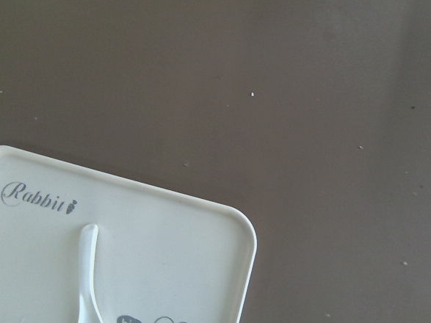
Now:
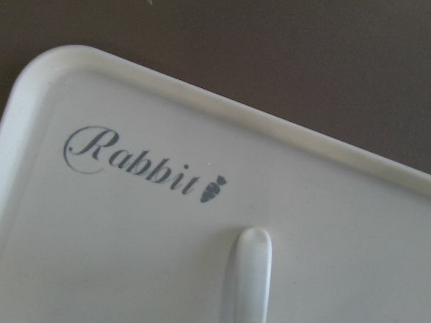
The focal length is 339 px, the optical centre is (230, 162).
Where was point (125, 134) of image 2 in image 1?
[29, 184]
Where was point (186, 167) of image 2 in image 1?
[58, 197]
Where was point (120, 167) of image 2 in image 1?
[27, 201]
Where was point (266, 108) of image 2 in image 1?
[93, 164]
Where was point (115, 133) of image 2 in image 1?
[24, 184]
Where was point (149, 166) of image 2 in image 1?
[41, 199]
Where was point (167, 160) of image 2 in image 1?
[48, 195]
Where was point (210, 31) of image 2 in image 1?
[65, 130]
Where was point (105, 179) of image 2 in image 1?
[21, 207]
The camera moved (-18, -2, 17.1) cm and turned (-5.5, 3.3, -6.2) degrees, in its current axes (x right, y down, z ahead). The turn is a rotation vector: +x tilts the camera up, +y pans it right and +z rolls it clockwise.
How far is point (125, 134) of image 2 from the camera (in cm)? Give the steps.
Same point in image 1: (29, 184)
Lens distortion: small
Without the rotation = (29, 184) rotated by (5.5, -3.3, 6.2) degrees = (2, 128)
Disparity in x = 2 - 125 = -123 px
Pixels from centre = 2 - 230 = -228 px
Depth = (focal length × move right - pixels from centre × move ahead) / disparity = (339 × (-18) - (-228) × 17.1) / (-123) = (-6102 - (-3898.8)) / (-123) = -2203.2 / (-123) = 17.9 cm
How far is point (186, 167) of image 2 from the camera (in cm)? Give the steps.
Same point in image 1: (58, 197)
Lens distortion: small
Without the rotation = (58, 197) rotated by (5.5, -3.3, 6.2) degrees = (32, 145)
Disparity in x = 32 - 186 = -154 px
Pixels from centre = 32 - 230 = -198 px
Depth = (focal length × move right - pixels from centre × move ahead) / disparity = (339 × (-18) - (-198) × 17.1) / (-154) = (-6102 - (-3385.8)) / (-154) = -2716.2 / (-154) = 17.6 cm
